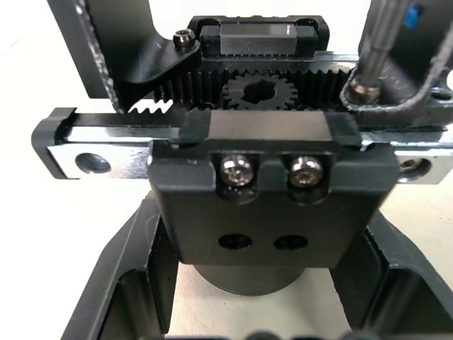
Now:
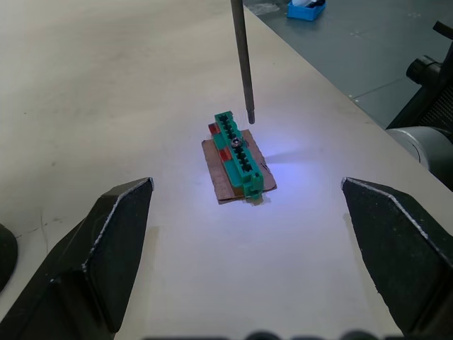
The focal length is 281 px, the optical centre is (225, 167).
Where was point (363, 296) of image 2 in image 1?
out of view
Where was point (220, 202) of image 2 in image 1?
out of view
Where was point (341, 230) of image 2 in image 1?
out of view
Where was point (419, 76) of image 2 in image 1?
out of view
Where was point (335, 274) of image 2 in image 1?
out of view
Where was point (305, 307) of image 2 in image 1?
out of view
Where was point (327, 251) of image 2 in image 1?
out of view
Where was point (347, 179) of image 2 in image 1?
out of view
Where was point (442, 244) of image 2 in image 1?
on the gripper
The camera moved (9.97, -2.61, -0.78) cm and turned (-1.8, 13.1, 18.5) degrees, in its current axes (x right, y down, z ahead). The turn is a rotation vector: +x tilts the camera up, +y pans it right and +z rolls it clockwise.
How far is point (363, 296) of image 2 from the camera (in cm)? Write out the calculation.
Same point in image 1: out of view, so can't triangulate
Depth by eye ≈ 9.7 cm
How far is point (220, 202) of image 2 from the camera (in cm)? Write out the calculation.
Same point in image 1: out of view, so can't triangulate
Depth by eye ≈ 12.7 cm
